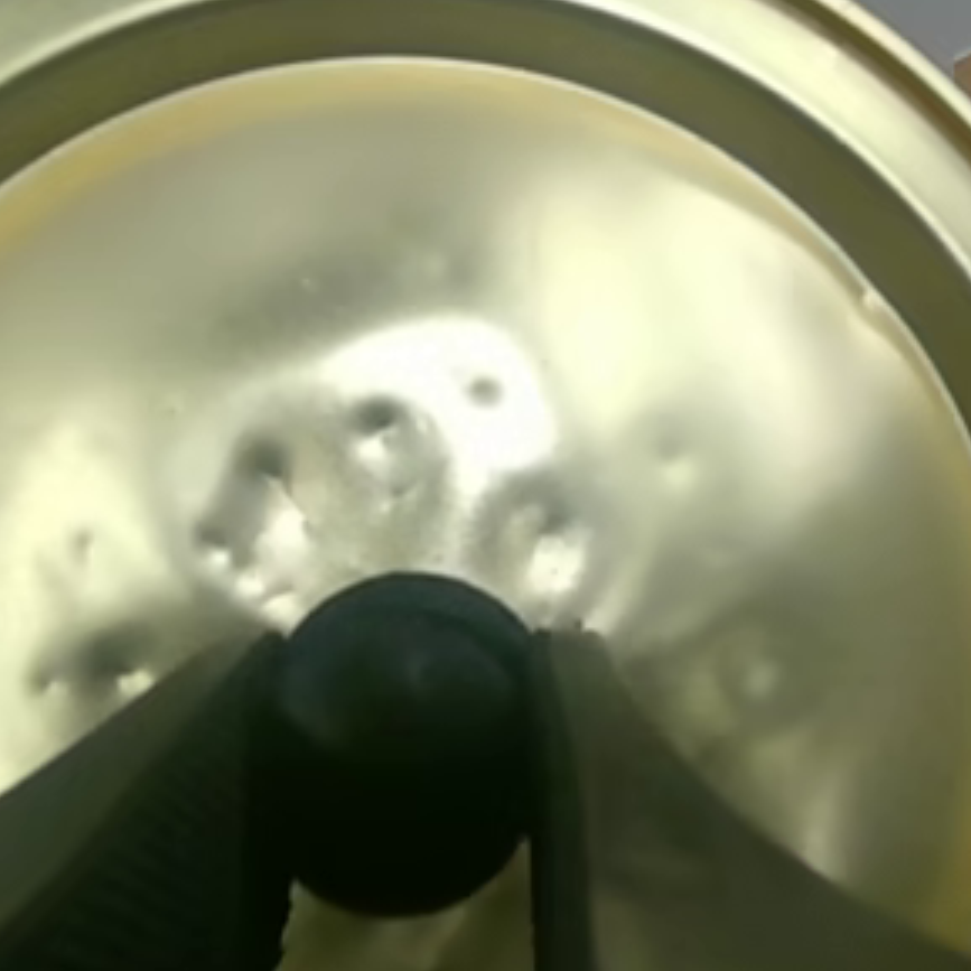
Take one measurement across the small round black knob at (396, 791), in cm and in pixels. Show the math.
Actual span ~ 3.1 cm
Endpoints: (396, 576), (396, 915)
Span in pixels = 915 - 576 = 339 px
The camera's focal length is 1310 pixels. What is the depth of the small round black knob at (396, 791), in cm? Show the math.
Distance from the camera = focal length * actual span / span in pixels = 1310 * 3.1 / 339 = 12.0 cm
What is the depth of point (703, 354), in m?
0.148
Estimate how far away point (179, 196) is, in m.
0.148
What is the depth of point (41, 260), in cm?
14.6
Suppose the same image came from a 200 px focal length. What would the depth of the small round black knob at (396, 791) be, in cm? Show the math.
Distance from the camera = focal length * actual span / span in pixels = 200 * 3.1 / 339 = 1.8 cm
